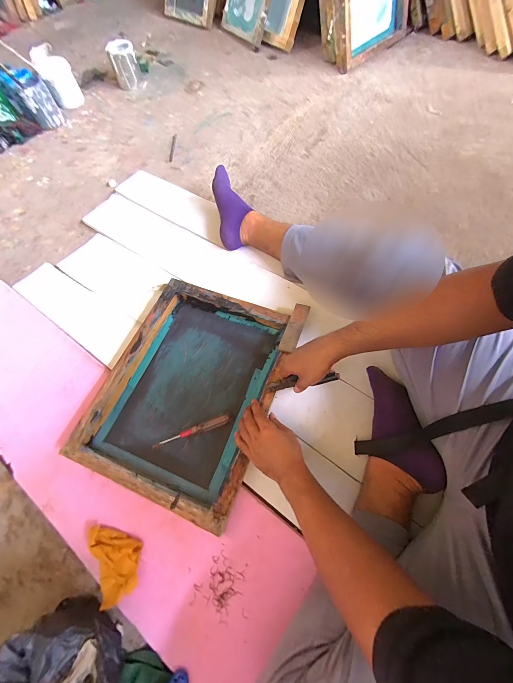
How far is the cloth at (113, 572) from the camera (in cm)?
51.4
